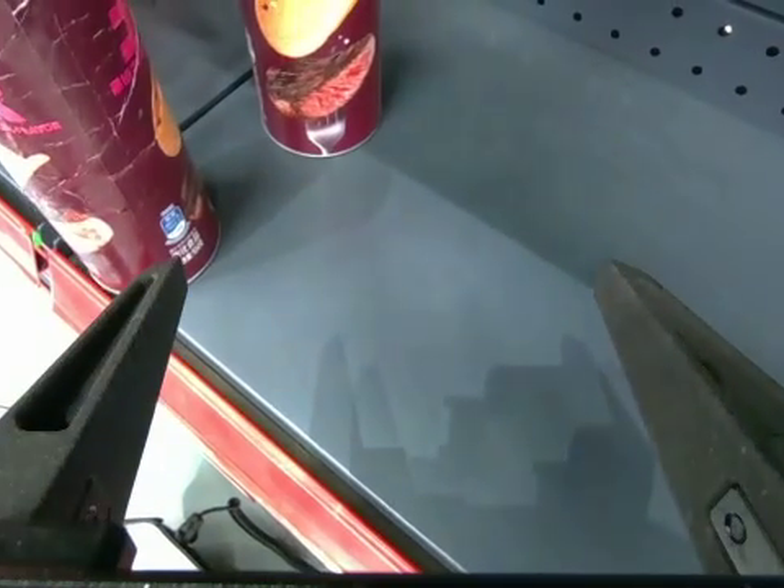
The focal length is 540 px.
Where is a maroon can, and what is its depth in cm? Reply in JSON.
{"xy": [40, 64], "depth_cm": 13.1}
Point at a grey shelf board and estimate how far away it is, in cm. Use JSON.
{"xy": [391, 309], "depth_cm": 24.3}
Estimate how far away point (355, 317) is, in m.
0.241
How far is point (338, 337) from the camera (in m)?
0.237
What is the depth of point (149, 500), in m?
1.069
